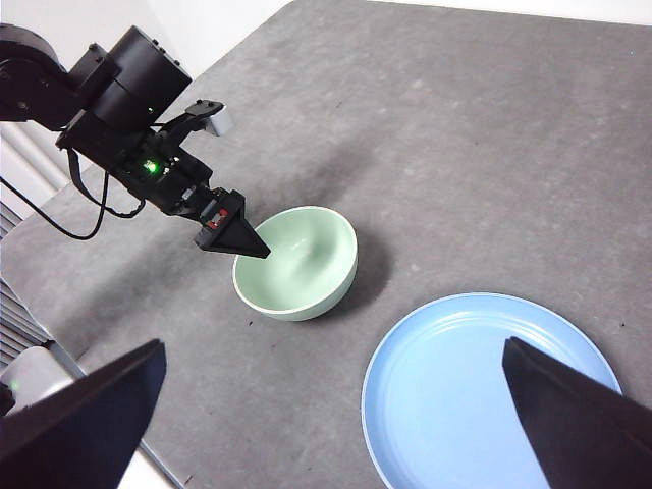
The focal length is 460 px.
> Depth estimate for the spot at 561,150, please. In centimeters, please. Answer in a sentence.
Relative to the camera, the spot at 561,150 sits at a depth of 53.1 cm.
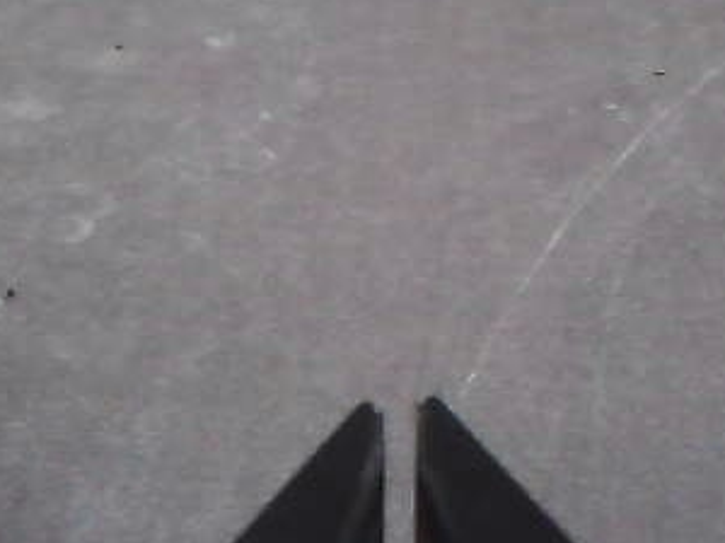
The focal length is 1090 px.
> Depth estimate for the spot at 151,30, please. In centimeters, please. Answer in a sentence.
Relative to the camera, the spot at 151,30 sits at a depth of 46.0 cm.
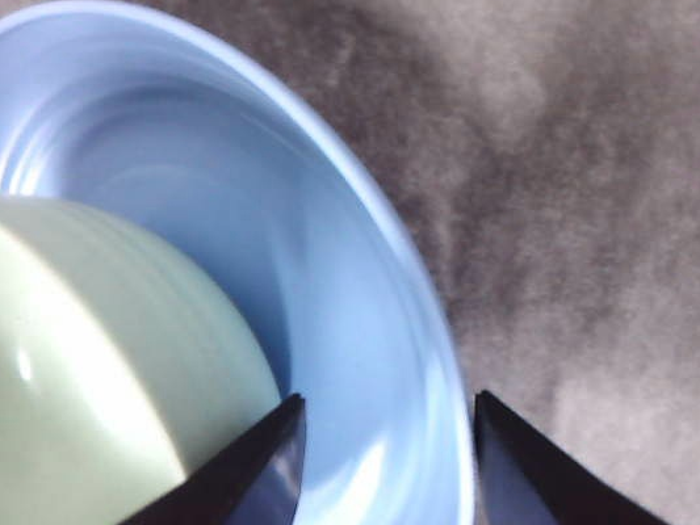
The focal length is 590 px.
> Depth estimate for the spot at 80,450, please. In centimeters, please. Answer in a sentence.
Relative to the camera, the spot at 80,450 sits at a depth of 16.7 cm.
